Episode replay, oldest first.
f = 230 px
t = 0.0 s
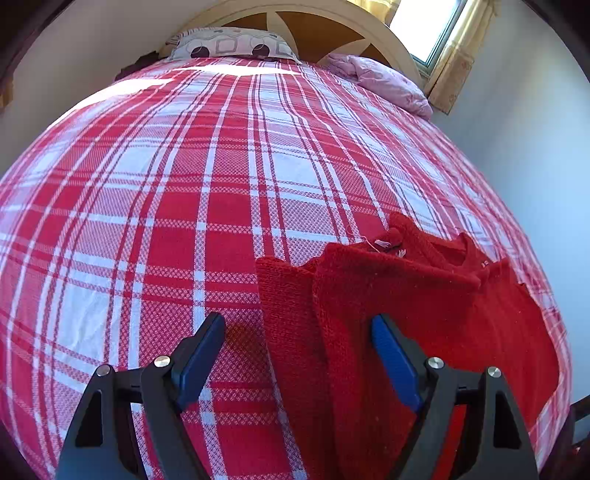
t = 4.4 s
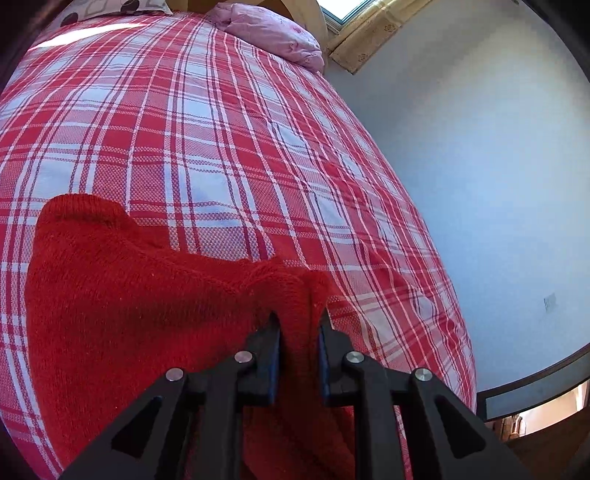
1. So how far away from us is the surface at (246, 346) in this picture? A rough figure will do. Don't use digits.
Nine centimetres
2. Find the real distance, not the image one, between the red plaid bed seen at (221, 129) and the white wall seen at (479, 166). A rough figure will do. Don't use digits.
One hundred fifty-nine centimetres
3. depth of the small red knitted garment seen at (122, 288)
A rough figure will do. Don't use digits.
Eleven centimetres
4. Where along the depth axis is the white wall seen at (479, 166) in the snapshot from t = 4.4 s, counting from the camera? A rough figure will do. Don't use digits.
One hundred six centimetres
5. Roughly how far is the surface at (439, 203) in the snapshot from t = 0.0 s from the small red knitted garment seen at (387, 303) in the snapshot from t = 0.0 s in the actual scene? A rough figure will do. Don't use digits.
Twenty-eight centimetres
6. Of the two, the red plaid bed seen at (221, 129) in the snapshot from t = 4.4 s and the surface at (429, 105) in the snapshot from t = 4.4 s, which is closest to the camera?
The red plaid bed seen at (221, 129) in the snapshot from t = 4.4 s
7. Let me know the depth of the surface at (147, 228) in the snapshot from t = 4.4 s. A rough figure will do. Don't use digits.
Fifteen centimetres
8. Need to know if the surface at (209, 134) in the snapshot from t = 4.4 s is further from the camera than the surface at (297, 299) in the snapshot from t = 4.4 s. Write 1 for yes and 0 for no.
1
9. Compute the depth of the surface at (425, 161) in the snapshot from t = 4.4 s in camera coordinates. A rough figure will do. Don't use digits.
One hundred thirty-five centimetres
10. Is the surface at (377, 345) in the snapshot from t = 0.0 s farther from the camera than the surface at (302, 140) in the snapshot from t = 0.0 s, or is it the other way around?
The surface at (302, 140) in the snapshot from t = 0.0 s
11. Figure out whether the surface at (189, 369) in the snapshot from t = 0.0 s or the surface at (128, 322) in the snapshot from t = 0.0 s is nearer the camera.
The surface at (189, 369) in the snapshot from t = 0.0 s
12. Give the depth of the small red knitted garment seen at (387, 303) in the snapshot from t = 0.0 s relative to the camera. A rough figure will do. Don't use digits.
Eleven centimetres
